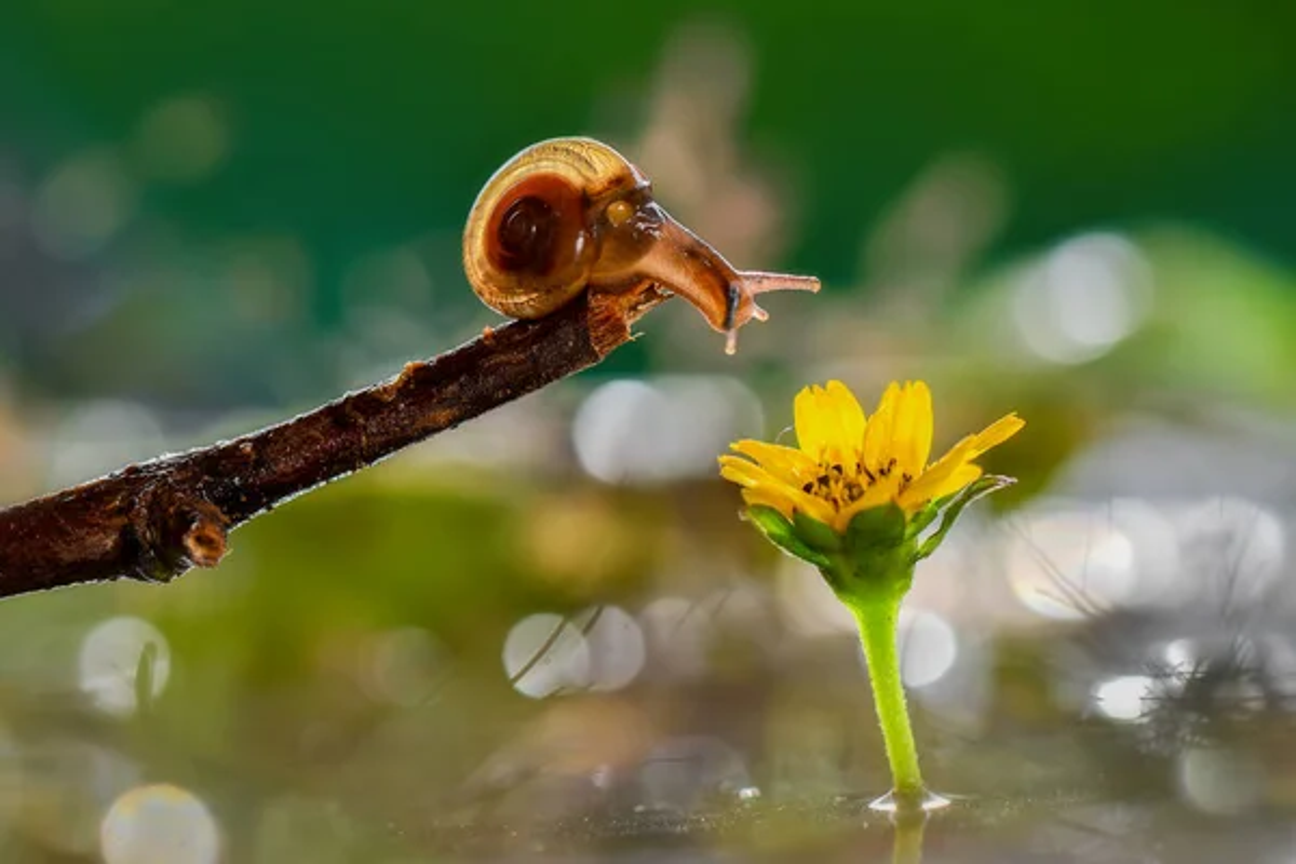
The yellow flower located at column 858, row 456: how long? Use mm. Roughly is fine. About 19 millimeters, I think.
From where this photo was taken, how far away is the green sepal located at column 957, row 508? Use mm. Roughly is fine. 128 millimeters or so.
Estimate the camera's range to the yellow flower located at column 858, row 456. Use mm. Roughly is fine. The camera is 137 millimeters from the yellow flower located at column 858, row 456.
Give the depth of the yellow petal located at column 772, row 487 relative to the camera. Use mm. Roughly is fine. The yellow petal located at column 772, row 487 sits about 128 millimeters away.
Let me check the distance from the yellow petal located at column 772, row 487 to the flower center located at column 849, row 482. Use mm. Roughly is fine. roughly 8 millimeters
